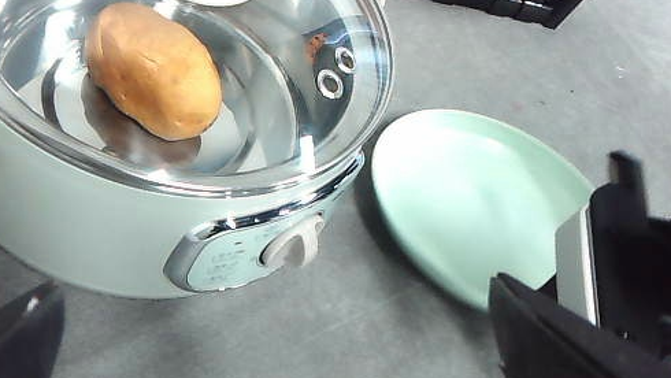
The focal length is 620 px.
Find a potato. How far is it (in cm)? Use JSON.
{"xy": [148, 62], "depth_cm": 35.3}
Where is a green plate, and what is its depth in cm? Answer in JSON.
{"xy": [477, 193], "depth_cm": 52.9}
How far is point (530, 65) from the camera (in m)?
0.67
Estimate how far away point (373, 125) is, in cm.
32.3
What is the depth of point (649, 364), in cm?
9.0
